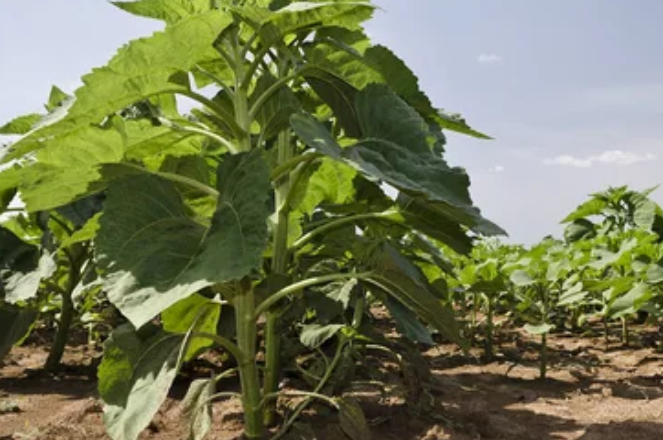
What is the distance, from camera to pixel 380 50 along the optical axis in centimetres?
240

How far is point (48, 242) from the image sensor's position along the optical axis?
371cm

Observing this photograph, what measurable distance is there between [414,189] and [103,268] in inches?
30.4

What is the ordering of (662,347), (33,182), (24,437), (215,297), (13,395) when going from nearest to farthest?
(33,182), (215,297), (24,437), (13,395), (662,347)

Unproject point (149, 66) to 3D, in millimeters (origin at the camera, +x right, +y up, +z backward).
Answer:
(-461, 389, -2053)

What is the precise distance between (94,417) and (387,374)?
4.12 feet

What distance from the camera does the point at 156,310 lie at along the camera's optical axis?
5.74 ft

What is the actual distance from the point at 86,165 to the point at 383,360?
8.71 ft

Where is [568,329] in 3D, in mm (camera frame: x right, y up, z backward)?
(1805, -827, -6083)

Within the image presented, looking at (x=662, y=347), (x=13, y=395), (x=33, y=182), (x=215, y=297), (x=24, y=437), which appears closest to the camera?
(x=33, y=182)

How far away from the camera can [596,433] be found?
10.3 feet

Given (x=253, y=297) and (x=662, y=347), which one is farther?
(x=662, y=347)

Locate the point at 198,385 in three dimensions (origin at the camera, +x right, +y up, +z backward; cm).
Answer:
(-43, -53, -266)

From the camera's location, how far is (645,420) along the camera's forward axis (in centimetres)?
326

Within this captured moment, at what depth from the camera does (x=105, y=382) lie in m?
2.46

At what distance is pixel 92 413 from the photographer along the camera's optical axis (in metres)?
3.45

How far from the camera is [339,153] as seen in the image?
6.17ft

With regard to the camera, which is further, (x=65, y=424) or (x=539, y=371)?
(x=539, y=371)

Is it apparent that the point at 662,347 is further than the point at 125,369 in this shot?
Yes

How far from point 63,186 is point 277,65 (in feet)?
2.59

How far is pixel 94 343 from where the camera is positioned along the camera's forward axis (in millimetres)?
5247

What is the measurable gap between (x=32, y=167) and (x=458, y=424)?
1.73m

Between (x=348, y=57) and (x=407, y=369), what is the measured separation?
119cm
